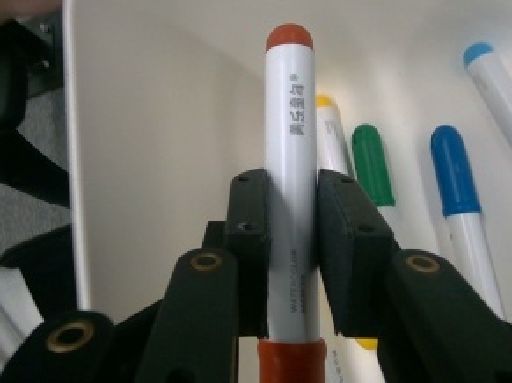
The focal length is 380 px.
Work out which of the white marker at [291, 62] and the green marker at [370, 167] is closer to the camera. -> The white marker
